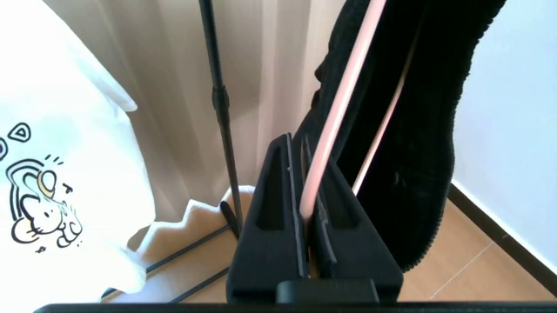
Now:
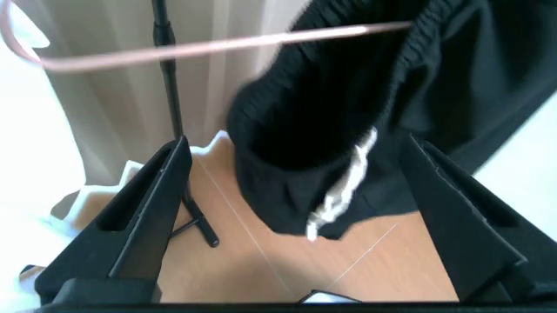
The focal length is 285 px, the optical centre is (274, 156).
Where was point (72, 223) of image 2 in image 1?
[142, 255]
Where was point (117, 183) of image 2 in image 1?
[181, 220]
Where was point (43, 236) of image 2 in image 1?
[121, 263]
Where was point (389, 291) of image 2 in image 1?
out of view
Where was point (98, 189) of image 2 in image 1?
[165, 225]
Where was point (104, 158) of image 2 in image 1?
[170, 197]
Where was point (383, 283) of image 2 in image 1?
out of view
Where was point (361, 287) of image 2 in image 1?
out of view
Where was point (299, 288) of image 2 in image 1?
out of view
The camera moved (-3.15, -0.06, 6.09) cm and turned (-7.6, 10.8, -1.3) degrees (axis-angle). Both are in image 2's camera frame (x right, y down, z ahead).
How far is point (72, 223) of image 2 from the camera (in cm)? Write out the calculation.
Same point in image 1: (142, 255)
Lens distortion: small
Without the rotation = (142, 255) rotated by (7.6, -10.8, 1.3) degrees = (74, 219)
Parallax in y = 219 - 223 = -4 px, too small to triangulate
Depth ≈ 110.1 cm
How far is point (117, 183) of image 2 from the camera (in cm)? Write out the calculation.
Same point in image 1: (181, 220)
Lens distortion: small
Without the rotation = (181, 220) rotated by (7.6, -10.8, 1.3) degrees = (118, 182)
Parallax in x = 118 - 117 = 1 px, too small to triangulate
Depth ≈ 120.4 cm
